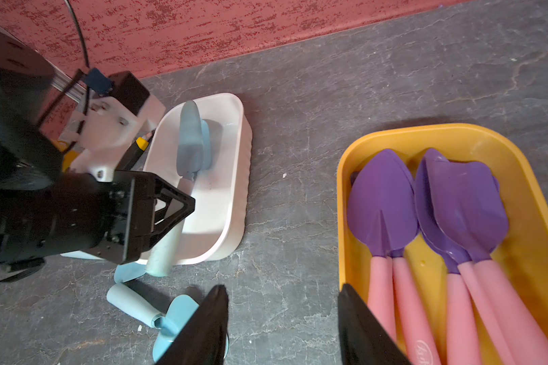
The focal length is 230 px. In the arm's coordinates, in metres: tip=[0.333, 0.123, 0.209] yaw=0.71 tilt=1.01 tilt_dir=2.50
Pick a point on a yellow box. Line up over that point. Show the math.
Yellow box: pixel (532, 257)
Where the gripper would land: (337, 304)
Error right in the picture ≈ 0.172 m
Error up in the picture ≈ 0.033 m
Picture right, in the arm's axes = (cos(yaw), sin(yaw)) = (cos(0.71), sin(0.71)) = (0.758, 0.652)
Picture up, in the arm's axes = (-sin(yaw), cos(yaw)) = (-0.652, 0.758)
Move = error right × picture right + error up × picture up = 0.172 × (0.758, 0.652) + 0.033 × (-0.652, 0.758) = (0.109, 0.137) m
New position = tip + move = (0.333, 0.123) + (0.109, 0.137) = (0.442, 0.260) m
Distance to move = √(0.109² + 0.137²) = 0.175 m
Already lined up (within 0.02 m)? 0.175 ≥ 0.02, so no
